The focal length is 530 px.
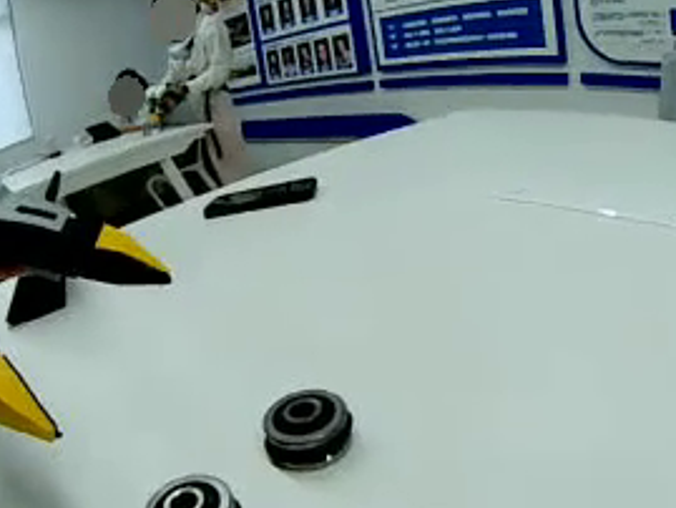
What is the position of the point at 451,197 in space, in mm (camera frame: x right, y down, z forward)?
(129, -66, 599)

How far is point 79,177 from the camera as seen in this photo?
1.815 meters

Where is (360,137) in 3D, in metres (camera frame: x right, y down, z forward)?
(0.125, -0.677, 3.032)

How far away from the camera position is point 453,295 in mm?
376

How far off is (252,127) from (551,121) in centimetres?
301.8

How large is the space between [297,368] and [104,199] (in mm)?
2093

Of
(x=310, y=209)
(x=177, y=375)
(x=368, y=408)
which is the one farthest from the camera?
(x=310, y=209)

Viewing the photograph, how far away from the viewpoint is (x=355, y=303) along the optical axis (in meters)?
0.393

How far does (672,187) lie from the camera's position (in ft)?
1.707

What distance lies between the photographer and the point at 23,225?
233mm

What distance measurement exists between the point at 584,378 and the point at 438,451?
9.3cm

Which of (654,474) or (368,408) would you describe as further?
(368,408)

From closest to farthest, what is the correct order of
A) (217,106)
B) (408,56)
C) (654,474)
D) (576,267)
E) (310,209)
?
1. (654,474)
2. (576,267)
3. (310,209)
4. (217,106)
5. (408,56)

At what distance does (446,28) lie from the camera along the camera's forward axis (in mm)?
2356

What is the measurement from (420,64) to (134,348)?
2456 millimetres

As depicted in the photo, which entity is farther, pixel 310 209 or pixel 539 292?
pixel 310 209

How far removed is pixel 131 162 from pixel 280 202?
1466mm

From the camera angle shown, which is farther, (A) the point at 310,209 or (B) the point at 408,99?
(B) the point at 408,99

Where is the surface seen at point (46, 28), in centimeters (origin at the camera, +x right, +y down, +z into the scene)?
(-230.8, -179.4, 348.2)

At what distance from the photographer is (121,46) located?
387.6 cm

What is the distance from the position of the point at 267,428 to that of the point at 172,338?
0.576 feet

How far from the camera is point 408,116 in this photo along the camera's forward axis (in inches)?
107.45

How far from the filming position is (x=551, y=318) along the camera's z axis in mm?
323
